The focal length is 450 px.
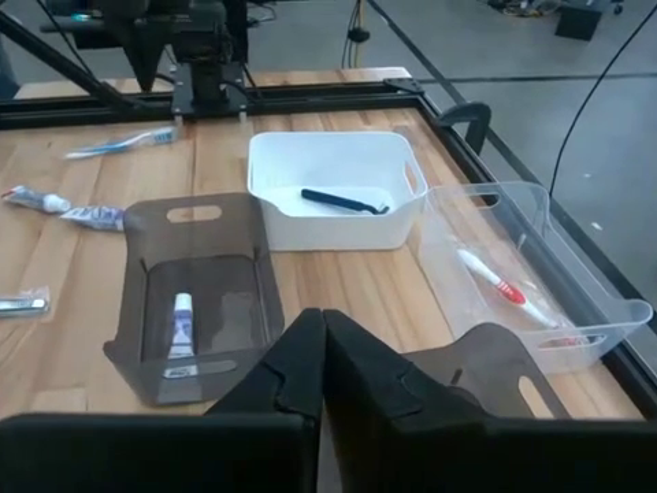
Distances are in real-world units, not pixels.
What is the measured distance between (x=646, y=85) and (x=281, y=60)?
2.531m

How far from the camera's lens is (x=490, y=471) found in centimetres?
3.6

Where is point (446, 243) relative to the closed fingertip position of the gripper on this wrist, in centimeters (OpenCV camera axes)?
(11.8, -2.2, 34.9)

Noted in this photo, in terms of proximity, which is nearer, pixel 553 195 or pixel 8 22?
pixel 8 22

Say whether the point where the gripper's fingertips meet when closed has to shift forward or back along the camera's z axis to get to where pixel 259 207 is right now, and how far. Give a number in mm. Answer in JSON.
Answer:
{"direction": "forward", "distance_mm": 337}

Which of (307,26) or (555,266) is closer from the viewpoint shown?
(555,266)

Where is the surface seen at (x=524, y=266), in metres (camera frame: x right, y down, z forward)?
(0.223, 0.023, 0.528)

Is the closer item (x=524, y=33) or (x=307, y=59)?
(x=307, y=59)

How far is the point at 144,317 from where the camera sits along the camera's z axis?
43.4 centimetres

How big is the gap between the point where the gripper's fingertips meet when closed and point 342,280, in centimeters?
39.1

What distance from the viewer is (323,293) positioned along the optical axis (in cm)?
48.4

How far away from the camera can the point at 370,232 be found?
50.8 centimetres

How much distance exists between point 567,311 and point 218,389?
35.6 cm

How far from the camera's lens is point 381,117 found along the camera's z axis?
2.552ft

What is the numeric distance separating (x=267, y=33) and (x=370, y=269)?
3.378m

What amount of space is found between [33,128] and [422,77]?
2845mm

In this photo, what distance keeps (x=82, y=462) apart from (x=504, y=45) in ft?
13.772

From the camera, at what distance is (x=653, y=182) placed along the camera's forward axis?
7.755 feet

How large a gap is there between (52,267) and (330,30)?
3.528m

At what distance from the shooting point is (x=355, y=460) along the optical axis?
74 mm

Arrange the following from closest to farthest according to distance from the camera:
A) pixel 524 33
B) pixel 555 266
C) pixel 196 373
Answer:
1. pixel 196 373
2. pixel 555 266
3. pixel 524 33

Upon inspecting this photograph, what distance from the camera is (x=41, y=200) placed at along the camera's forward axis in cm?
53.1

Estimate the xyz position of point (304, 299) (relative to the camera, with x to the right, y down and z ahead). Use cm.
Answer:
(-2.7, 5.7, 47.8)

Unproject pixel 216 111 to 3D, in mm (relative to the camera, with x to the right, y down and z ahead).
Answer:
(-187, -225, 725)

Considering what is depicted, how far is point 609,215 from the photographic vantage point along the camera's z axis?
2129 millimetres

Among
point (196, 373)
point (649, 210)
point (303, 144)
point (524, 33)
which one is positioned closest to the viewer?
point (196, 373)

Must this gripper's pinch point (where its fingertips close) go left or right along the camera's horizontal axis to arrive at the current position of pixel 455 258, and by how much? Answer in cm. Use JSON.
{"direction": "right", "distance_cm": 12.2}
